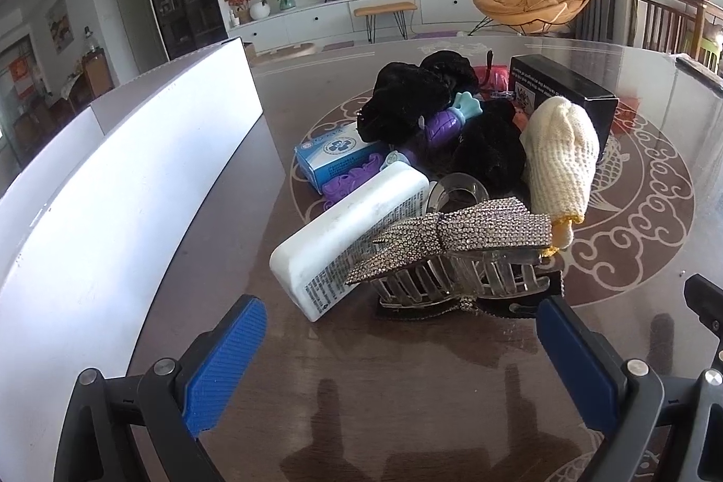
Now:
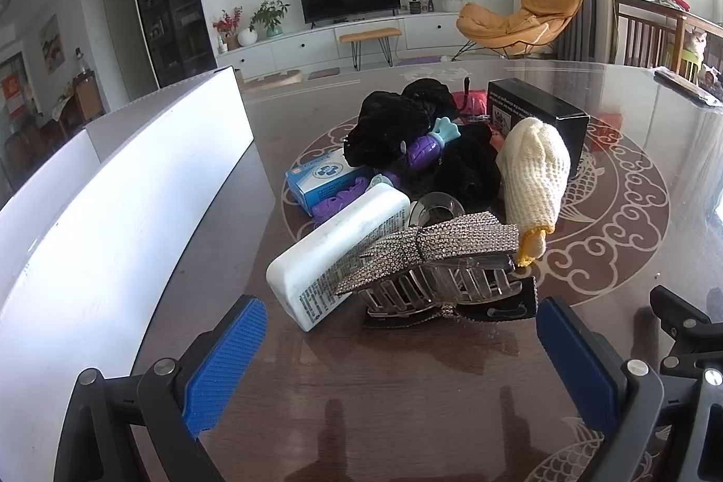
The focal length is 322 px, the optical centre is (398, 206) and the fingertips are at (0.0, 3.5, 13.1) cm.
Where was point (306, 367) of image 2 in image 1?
[312, 361]
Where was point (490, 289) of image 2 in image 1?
[515, 284]
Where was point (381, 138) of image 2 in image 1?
[398, 112]
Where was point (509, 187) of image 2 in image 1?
[535, 171]
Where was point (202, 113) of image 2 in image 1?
[209, 85]
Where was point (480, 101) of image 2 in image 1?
[502, 76]
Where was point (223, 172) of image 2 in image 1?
[231, 146]
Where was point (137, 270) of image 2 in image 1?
[136, 252]
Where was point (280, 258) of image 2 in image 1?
[286, 244]
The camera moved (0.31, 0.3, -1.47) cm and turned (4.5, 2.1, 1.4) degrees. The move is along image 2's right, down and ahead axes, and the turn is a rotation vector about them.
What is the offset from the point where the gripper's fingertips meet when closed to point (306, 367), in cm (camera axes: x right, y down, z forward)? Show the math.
Same point in image 1: (312, 361)
Lens distortion: too large to triangulate
Estimated depth ≈ 14.3 cm
Right of the camera ≈ -4.7 cm
Down from the camera ≈ 8.1 cm
From the fingertips = (right, down, depth) − fingertips = (-4.7, 8.1, 14.3) − (0.0, 3.5, 13.1) = (-4.7, 4.6, 1.2) cm
Would the fingertips close on that exact spot? no
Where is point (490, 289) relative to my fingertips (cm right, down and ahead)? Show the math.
Same point in image 1: (515, 284)
Lens distortion: small
With the camera's turn undone = (515, 284) rotated by (-4.5, -2.1, -1.4) degrees = (506, 307)
Disparity in y = 307 − 289 = 18 px
Pixels from centre = 307 − 206 = 101 px
Depth = (focal length × move down − pixels from centre × move ahead) / disparity = (322 × 0.3 − 101 × (-1.47)) / 18 = (96.6 − (-148.47)) / 18 = 245.07 / 18 = 13.6 cm
Right of the camera ≈ 4.1 cm
Down from the camera ≈ 3.7 cm
From the fingertips = (right, down, depth) − fingertips = (4.1, 3.7, 13.6) − (0.0, 3.5, 13.1) = (4.1, 0.2, 0.5) cm
Would the fingertips close on that exact spot? maybe
